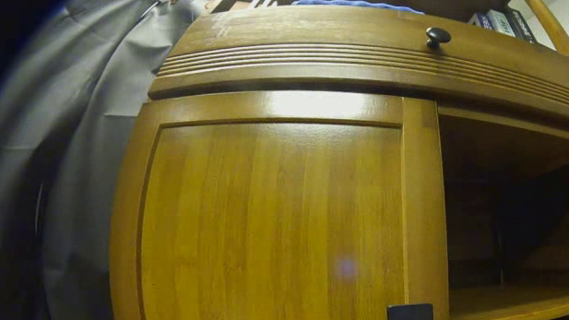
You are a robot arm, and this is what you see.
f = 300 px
farther one between point (485, 114) and point (329, 318):
point (485, 114)
distance camera to point (213, 211):
21.1 centimeters
point (240, 224) observed depth:
20.5 centimeters
far object point (220, 54) vs point (243, 171):
point (220, 54)
point (485, 114) → point (243, 171) length:
22.3 centimeters
point (205, 246) depth from viewpoint:
20.2 centimeters
